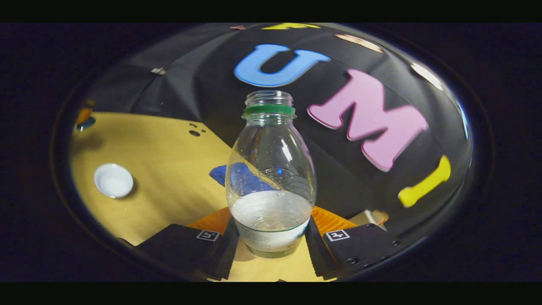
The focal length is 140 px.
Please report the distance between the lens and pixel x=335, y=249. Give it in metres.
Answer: 0.054m.
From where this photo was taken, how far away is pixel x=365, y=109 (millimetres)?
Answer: 336mm.
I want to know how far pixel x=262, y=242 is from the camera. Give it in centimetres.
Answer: 8.5cm.
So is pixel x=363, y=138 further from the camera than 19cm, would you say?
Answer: Yep.
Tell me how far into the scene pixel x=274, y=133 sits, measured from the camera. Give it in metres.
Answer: 0.081m.
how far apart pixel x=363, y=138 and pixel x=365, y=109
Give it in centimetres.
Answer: 10.8cm.
